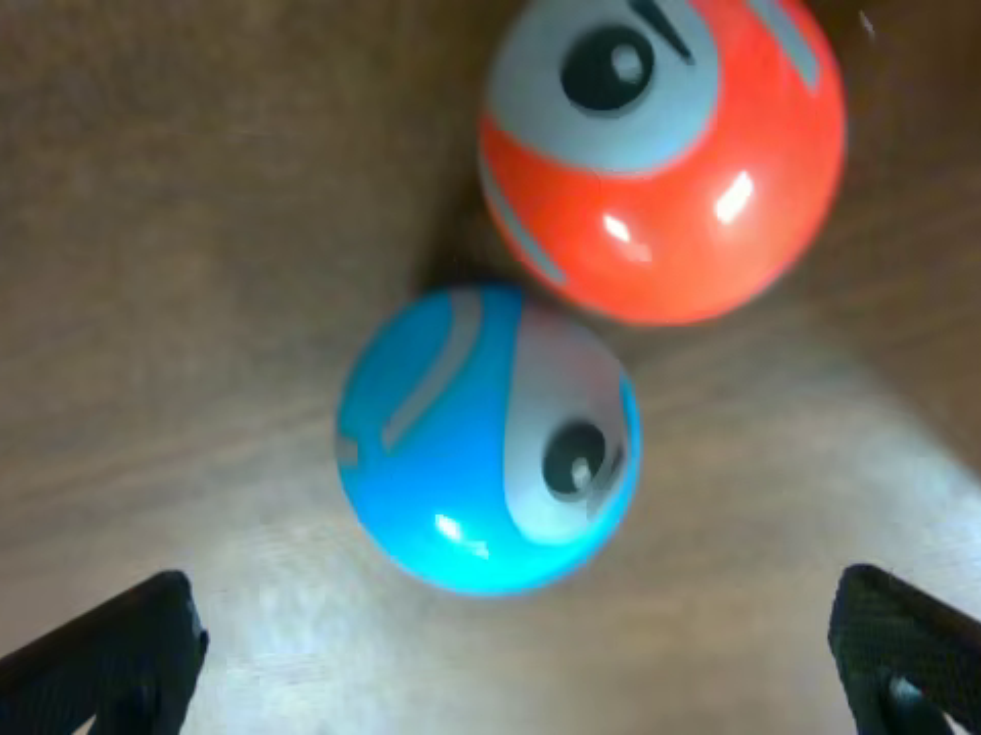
**Question:** Does the ray from the fingers go within 1.5 inches of the blue ball at [487, 427]?
**Answer:** Yes.

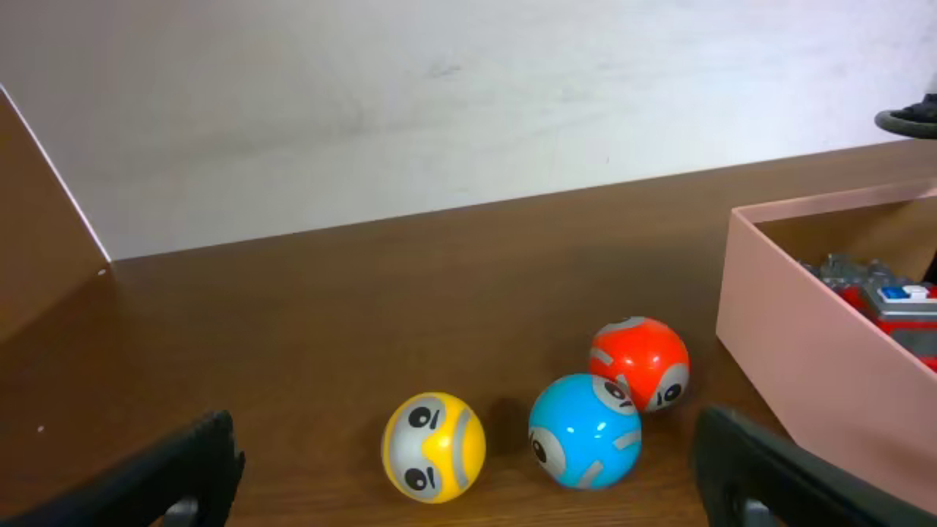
**Question:** Does the ray from the fingers go within 2 inches of the orange ball at [639, 356]?
**Answer:** No.

